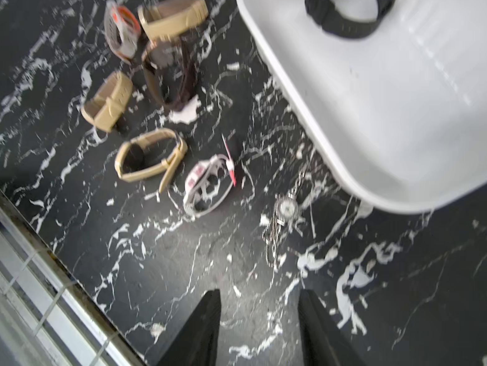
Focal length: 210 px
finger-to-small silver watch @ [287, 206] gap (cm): 13
